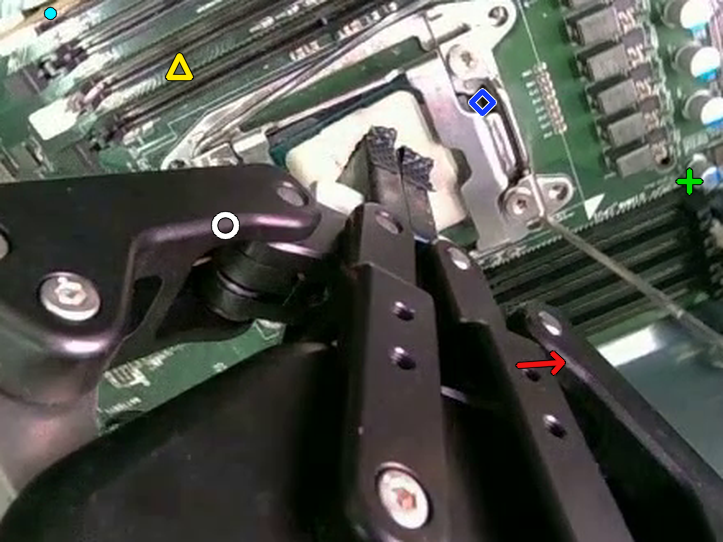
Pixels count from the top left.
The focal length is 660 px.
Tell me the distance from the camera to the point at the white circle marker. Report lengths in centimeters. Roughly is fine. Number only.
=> 10
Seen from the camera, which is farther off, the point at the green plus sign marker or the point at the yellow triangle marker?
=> point at the green plus sign marker
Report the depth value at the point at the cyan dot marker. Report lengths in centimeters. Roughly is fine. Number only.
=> 15
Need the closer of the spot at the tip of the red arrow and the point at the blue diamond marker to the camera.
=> spot at the tip of the red arrow
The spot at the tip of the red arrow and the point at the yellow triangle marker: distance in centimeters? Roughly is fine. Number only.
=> 11
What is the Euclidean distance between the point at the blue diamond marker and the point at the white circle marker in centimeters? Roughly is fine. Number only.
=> 10
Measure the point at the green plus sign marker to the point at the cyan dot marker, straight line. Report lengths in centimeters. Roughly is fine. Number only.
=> 18
